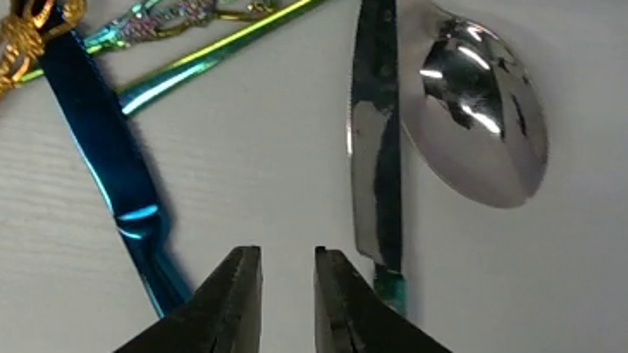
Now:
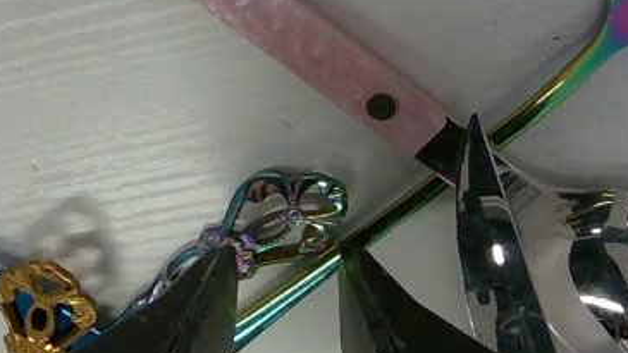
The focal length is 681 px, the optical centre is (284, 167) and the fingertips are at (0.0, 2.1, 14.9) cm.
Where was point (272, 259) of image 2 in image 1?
[225, 14]
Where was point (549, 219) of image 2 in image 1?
[421, 24]
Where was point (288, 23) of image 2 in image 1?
out of view
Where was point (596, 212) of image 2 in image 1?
[452, 30]
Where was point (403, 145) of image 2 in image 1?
out of view
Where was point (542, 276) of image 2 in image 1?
[405, 60]
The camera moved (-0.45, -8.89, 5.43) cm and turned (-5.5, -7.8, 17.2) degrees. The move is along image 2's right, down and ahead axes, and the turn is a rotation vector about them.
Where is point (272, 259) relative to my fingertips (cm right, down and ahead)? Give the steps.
Same point in image 1: (225, 14)
Lens distortion: small
Without the rotation = (225, 14) rotated by (5.5, 7.8, -17.2) degrees = (263, -43)
Parallax in y = -43 - 259 = -302 px
Pixels from centre = -43 - 167 = -210 px
Depth = (focal length * move down - pixels from centre * move ahead) / parallax = (681 * (-8.89) - (-210) * 5.43) / (-302) = (-6054.09 - (-1140.3)) / (-302) = -4913.79 / (-302) = 16.3 cm
Right of the camera = (x - centre x) * depth / focal length = (272 - 284) * 16.3 / 681 = -0.3 cm
Down from the camera = (y - centre y) * depth / focal length = (259 - 167) * 16.3 / 681 = 2.2 cm
From the fingertips = (right, down, depth) - fingertips = (-0.3, 2.2, 16.3) - (0.0, 2.1, 14.9) = (-0.3, 0.1, 1.4) cm
Is that point where the fingertips would close? maybe
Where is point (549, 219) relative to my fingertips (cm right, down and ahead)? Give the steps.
Same point in image 1: (421, 24)
Lens distortion: small
Without the rotation = (421, 24) rotated by (5.5, 7.8, -17.2) degrees = (462, -102)
Parallax in y = -102 - 219 = -321 px
Pixels from centre = -102 - 167 = -269 px
Depth = (focal length * move down - pixels from centre * move ahead) / parallax = (681 * (-8.89) - (-269) * 5.43) / (-321) = (-6054.09 - (-1460.67)) / (-321) = -4593.42 / (-321) = 14.3 cm
Right of the camera = (x - centre x) * depth / focal length = (549 - 284) * 14.3 / 681 = 5.6 cm
Down from the camera = (y - centre y) * depth / focal length = (219 - 167) * 14.3 / 681 = 1.1 cm
From the fingertips = (right, down, depth) - fingertips = (5.6, 1.1, 14.3) - (0.0, 2.1, 14.9) = (5.6, -1.0, -0.6) cm
Is that point where the fingertips would close? no
